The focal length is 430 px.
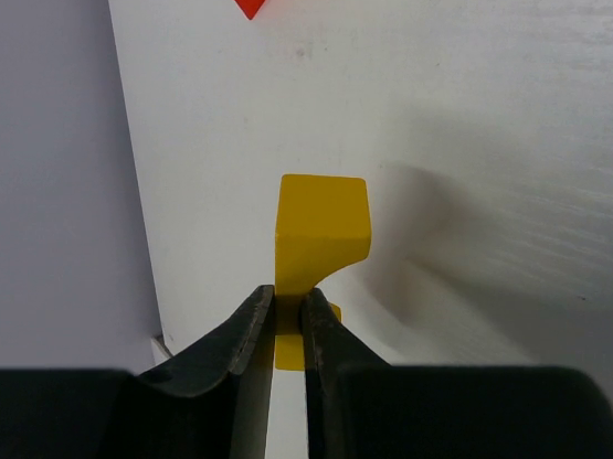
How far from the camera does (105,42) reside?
409 mm

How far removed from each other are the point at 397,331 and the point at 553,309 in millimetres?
67

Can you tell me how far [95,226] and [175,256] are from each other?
5.01 inches

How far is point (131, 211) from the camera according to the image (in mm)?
472

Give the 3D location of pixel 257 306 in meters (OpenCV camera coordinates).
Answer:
(-0.014, 0.021, 0.120)

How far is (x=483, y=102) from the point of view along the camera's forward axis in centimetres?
12.6

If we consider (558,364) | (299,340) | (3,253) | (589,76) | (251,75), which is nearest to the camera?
(589,76)

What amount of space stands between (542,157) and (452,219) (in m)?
0.04

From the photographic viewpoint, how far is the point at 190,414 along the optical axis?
0.153 ft

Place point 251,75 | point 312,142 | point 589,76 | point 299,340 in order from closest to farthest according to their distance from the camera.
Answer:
point 589,76 → point 299,340 → point 312,142 → point 251,75

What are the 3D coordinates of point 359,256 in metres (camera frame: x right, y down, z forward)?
(0.014, 0.007, 0.116)

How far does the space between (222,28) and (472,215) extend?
167 millimetres

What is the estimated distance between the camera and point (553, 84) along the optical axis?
110 millimetres

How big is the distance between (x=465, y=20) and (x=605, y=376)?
0.11 meters

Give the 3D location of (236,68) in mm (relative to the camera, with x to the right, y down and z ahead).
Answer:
(-36, -84, 228)

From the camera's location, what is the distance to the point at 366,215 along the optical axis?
116 mm

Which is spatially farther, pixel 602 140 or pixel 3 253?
pixel 3 253

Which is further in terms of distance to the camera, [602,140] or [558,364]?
[558,364]

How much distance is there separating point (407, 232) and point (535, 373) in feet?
0.42

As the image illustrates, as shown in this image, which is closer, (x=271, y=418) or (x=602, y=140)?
(x=602, y=140)

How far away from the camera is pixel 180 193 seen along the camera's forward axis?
1.108ft

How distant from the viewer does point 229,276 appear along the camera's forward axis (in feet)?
0.99

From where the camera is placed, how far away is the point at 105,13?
403mm
